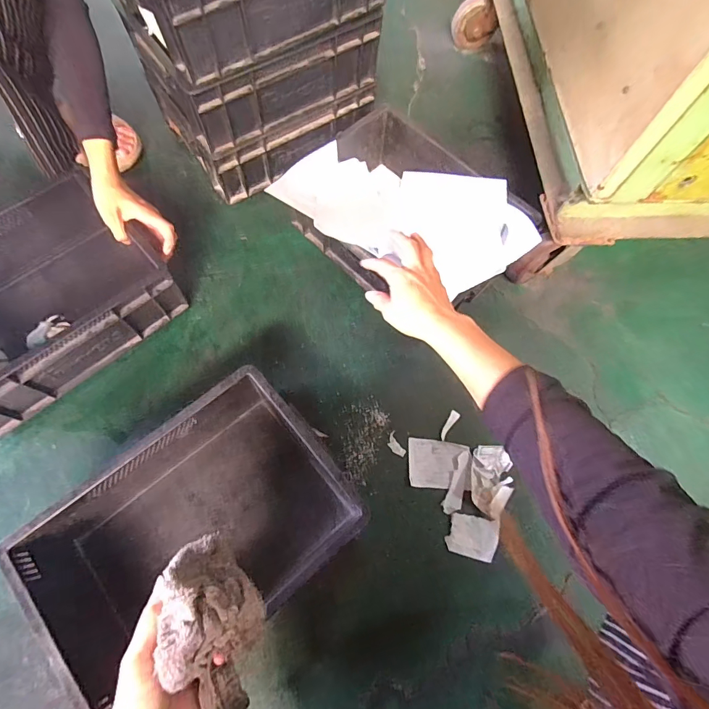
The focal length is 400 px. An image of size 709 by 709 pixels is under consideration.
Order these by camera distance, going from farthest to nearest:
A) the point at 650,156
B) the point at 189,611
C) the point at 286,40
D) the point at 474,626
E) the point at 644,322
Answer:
the point at 644,322 → the point at 286,40 → the point at 474,626 → the point at 650,156 → the point at 189,611

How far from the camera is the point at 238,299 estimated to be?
27.18 inches

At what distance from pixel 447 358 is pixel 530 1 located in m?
0.657

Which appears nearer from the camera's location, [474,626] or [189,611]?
[189,611]

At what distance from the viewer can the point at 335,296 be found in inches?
27.49

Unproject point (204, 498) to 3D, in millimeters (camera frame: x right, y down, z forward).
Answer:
(-211, 202, 563)

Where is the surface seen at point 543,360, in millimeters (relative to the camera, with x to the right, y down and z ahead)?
(317, 12, 675)

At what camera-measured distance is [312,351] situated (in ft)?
2.163

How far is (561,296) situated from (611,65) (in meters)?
0.347

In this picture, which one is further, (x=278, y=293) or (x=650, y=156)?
(x=278, y=293)

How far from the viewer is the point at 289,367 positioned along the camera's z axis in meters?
0.648

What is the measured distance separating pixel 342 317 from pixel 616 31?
495mm

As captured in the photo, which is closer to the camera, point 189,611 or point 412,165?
point 189,611

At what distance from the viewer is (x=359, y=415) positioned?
62.2 centimetres

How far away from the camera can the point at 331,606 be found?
0.531m

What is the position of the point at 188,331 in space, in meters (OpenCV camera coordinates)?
(-0.274, -0.036, 0.666)

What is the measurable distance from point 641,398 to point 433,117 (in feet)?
2.304

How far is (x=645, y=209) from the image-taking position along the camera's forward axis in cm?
59.5

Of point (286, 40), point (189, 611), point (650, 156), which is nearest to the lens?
point (189, 611)

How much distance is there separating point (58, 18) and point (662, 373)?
3.405 ft

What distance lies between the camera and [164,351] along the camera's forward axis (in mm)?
649

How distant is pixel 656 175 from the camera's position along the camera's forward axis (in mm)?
484

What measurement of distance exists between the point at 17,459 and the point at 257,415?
0.343m
